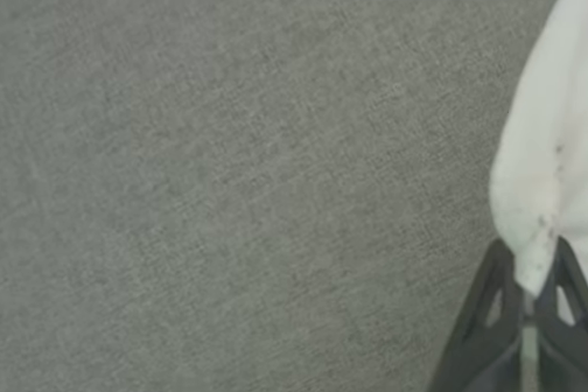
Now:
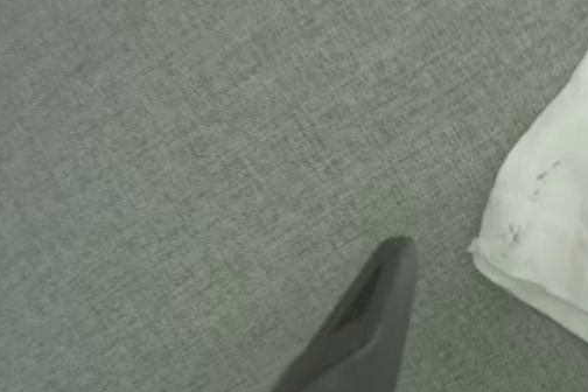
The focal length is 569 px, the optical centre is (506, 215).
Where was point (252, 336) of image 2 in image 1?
out of view
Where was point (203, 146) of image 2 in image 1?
out of view
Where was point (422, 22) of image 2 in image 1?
out of view
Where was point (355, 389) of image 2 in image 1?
on the gripper
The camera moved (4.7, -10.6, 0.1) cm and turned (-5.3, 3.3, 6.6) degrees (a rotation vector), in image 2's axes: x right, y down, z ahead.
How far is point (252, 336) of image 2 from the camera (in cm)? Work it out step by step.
In image 1: out of view, so can't triangulate
Depth ≈ 14.5 cm
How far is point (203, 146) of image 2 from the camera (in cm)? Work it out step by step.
In image 1: out of view, so can't triangulate
Depth ≈ 14.3 cm
